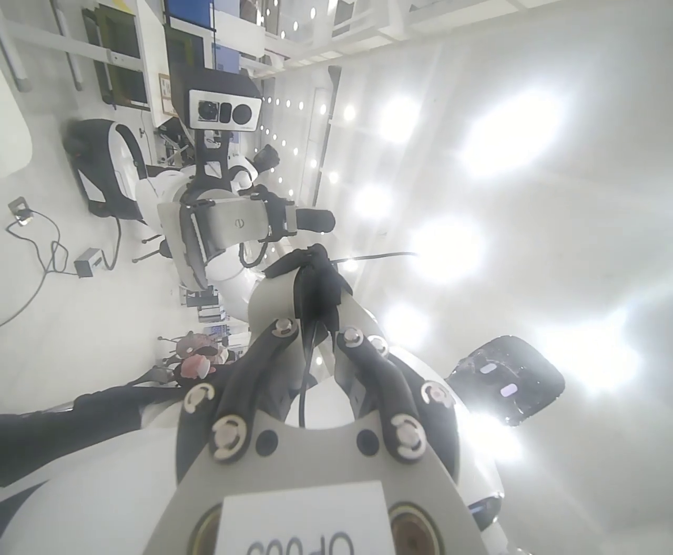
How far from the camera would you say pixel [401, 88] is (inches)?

164.4 inches

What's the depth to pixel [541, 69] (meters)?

2.868 meters

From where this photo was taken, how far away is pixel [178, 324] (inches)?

162.6 inches

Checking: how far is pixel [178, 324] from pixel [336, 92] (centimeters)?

586.6 centimeters

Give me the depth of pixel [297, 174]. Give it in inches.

255.3 inches

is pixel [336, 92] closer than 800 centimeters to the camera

Yes

